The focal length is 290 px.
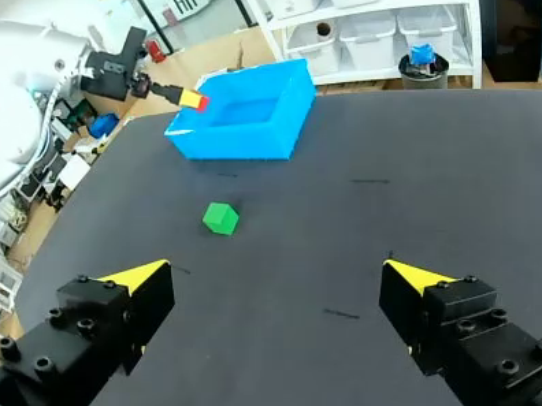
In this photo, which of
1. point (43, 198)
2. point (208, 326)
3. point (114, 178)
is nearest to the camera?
point (208, 326)

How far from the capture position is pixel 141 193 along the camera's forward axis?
524mm

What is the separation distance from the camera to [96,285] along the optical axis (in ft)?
0.253

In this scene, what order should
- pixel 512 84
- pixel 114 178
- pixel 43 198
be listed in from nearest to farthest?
pixel 114 178 < pixel 512 84 < pixel 43 198

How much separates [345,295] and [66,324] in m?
0.249

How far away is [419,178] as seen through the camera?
30.1 centimetres

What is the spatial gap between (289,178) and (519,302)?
0.318 m

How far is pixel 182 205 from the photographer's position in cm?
45.2

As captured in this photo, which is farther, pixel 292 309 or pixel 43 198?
pixel 43 198

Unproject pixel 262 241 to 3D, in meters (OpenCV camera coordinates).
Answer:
(-0.011, 0.046, 0.349)

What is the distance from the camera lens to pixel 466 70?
1117mm

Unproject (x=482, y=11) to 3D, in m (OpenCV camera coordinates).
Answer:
(1.124, -0.982, 0.970)

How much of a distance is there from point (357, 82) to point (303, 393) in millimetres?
1656

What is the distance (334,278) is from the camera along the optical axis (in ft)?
0.930

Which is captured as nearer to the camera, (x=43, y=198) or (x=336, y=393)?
(x=336, y=393)

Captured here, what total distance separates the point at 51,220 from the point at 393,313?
3706mm

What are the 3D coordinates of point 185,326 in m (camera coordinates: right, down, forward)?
(-0.104, 0.151, 0.319)

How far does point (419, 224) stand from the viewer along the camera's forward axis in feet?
0.894

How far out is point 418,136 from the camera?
335 mm

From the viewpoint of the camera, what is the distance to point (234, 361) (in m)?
0.271

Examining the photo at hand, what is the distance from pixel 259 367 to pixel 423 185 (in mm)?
262

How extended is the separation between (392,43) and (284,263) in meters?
1.370

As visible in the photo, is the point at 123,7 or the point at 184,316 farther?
the point at 123,7
